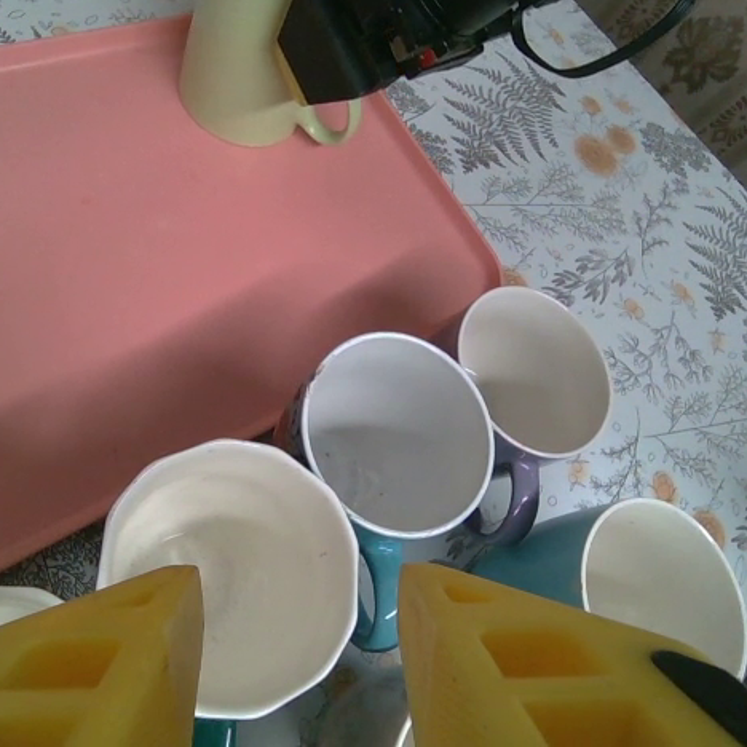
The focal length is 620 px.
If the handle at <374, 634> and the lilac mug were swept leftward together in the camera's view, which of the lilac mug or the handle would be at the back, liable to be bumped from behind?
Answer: the lilac mug
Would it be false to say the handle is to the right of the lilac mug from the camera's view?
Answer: yes
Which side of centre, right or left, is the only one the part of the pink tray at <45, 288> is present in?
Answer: left
